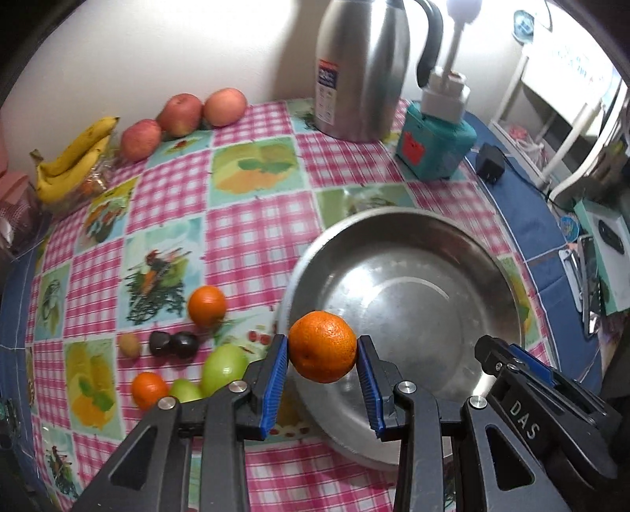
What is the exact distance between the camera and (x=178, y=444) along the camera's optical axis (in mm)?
48

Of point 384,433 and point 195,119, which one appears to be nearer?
point 384,433

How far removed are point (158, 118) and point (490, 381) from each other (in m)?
0.602

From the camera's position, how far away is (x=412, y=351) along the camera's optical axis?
0.202 metres

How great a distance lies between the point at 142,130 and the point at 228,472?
0.445 m

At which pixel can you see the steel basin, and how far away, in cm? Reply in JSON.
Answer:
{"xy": [496, 268], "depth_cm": 20.3}

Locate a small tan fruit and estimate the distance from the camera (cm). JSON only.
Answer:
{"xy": [130, 345], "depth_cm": 17.2}

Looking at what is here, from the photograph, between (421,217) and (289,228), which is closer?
(421,217)

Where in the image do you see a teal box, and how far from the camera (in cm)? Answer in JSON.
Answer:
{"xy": [437, 142], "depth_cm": 22.1}

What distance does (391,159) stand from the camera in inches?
11.76

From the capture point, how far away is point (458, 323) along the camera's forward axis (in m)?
0.212

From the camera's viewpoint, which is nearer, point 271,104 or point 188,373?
point 188,373

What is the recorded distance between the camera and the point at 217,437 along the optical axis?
49mm

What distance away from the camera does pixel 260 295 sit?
0.713ft

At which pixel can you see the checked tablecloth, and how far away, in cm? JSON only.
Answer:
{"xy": [252, 232], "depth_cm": 24.1}

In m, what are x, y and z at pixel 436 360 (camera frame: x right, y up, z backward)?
(0.110, -0.077, -0.198)

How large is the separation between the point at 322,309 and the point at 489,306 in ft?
0.584

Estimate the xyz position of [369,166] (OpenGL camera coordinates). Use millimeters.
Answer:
(66, 145, -289)

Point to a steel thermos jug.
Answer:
[362, 67]

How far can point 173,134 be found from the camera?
11.85 inches

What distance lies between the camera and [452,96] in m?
0.173

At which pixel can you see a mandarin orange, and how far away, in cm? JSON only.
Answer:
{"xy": [323, 347], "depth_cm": 10.5}

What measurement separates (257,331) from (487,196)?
0.361 m
